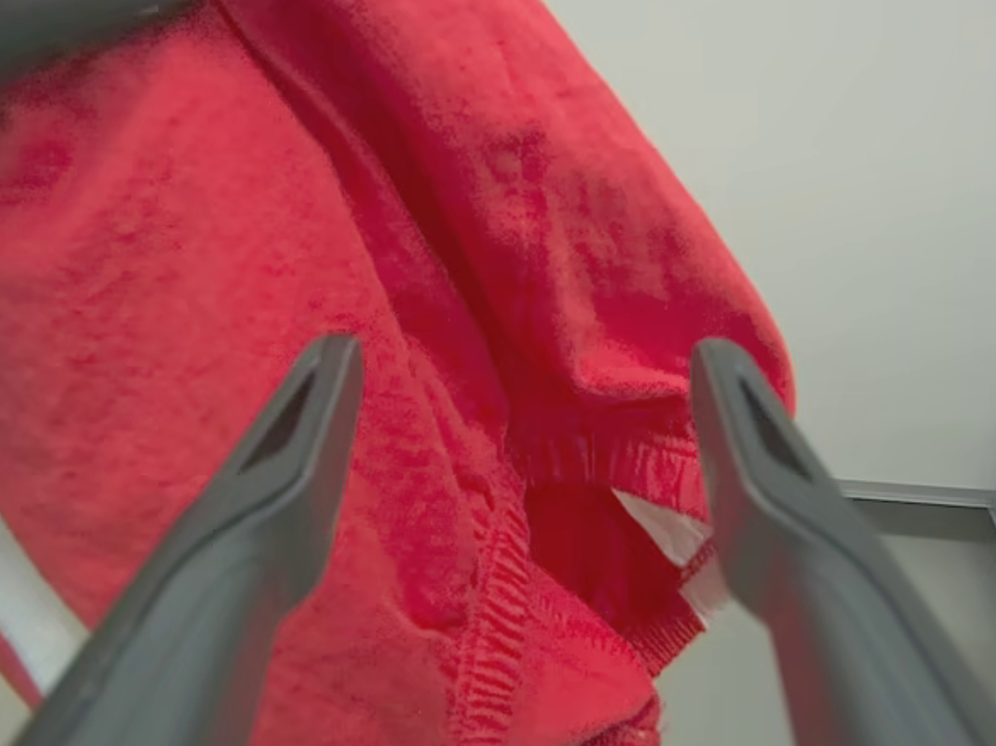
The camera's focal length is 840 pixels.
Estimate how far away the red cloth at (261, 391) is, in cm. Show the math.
Actual size ≈ 12.2 cm
Endpoints: (39, 576), (614, 98)
Size in the image = √((614 − 39)² + (576 − 98)²) = 748 px
Distance from the camera = focal length × actual size ÷ size in the image = 840 × 12.2 ÷ 748 = 13.7 cm
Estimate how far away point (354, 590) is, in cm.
13.8
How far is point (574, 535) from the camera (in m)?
0.18
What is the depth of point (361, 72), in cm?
13.1
